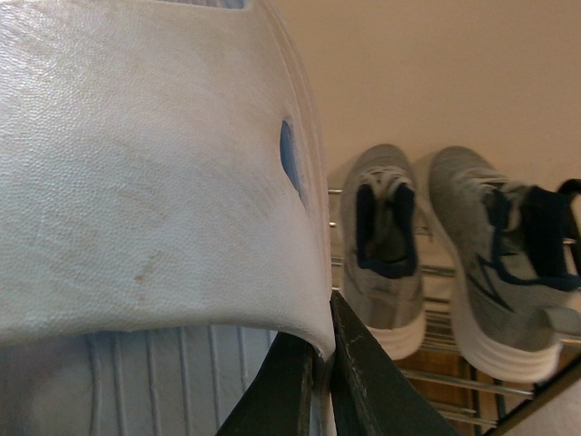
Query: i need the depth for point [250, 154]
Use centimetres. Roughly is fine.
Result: Its depth is about 7 cm.
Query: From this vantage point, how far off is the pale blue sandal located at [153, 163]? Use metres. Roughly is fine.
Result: I'd say 0.06 m.
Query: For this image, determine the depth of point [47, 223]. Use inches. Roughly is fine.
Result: 2 in from the camera.
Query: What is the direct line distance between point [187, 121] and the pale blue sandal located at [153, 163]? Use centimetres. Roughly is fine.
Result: Around 1 cm.
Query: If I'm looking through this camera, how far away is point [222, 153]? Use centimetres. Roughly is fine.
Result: Point [222, 153] sits about 7 cm away.
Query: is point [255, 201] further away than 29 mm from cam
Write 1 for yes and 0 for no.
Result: 1
